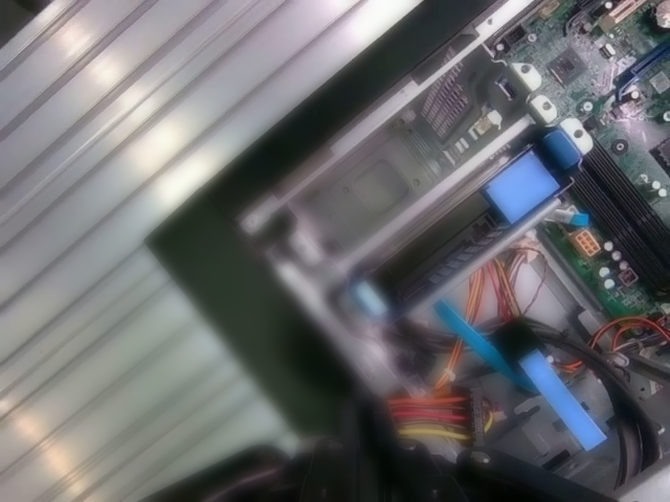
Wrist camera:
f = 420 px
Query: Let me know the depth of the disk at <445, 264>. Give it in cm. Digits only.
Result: 18.9
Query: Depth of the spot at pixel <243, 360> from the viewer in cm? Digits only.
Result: 17.7
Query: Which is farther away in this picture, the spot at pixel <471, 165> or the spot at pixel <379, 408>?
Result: spot at pixel <471, 165>
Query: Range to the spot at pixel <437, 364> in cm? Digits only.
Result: 29.2
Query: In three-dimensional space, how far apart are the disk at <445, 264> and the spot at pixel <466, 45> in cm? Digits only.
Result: 9.3
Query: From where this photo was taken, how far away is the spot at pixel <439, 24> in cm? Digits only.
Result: 16.5
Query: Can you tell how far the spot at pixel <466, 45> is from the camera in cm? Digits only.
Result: 17.0
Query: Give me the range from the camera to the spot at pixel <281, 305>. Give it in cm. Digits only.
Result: 17.4
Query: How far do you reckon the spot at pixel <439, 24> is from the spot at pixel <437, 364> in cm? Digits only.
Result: 21.4
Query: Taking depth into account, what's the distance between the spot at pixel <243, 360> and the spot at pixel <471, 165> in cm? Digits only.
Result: 13.2
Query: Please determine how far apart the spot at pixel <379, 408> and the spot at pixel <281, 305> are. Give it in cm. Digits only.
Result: 6.0
